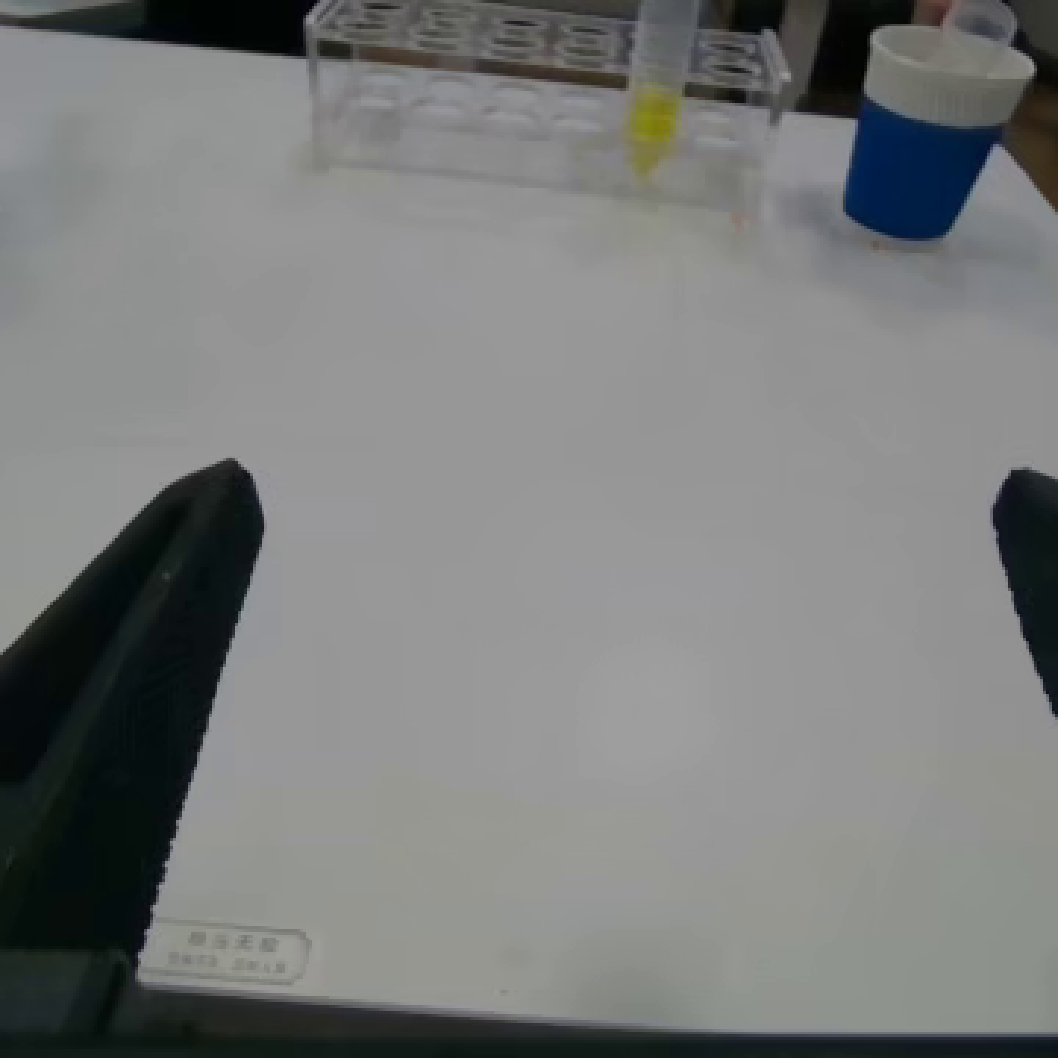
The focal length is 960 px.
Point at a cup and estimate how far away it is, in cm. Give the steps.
Pixel: (933, 113)
Opposite edges: (899, 236), (948, 70)
Apparent size = √((948 − 899)² + (236 − 70)²) = 173 px
Actual size ≈ 8.3 cm
Distance = focal length × actual size ÷ apparent size = 960 × 8.3 ÷ 173 = 46.1 cm
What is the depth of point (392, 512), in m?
0.32
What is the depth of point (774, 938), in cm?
22.5
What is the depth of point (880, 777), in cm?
26.0
